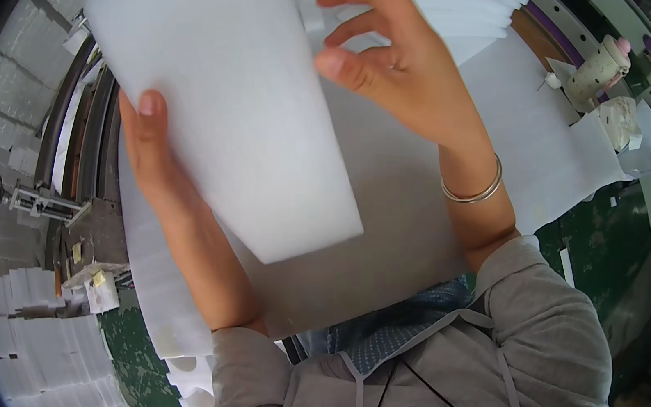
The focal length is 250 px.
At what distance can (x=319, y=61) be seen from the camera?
0.360 feet

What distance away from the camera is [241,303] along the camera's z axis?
10.75 inches

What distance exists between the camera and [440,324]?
0.225 metres

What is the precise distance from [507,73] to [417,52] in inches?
17.53

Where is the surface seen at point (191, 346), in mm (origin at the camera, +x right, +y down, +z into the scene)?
(-252, 258, 362)

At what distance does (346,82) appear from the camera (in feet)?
0.379

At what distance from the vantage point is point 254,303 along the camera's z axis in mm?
307

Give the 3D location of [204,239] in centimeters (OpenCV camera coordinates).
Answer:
(-10.1, 2.9, 19.1)

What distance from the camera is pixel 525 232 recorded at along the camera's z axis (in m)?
0.312

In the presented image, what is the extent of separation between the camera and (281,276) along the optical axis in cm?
32.4

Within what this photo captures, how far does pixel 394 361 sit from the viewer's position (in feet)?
0.746

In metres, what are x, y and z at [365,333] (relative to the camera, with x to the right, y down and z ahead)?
(0.063, 0.216, 0.376)

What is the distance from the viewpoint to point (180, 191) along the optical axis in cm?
14.1
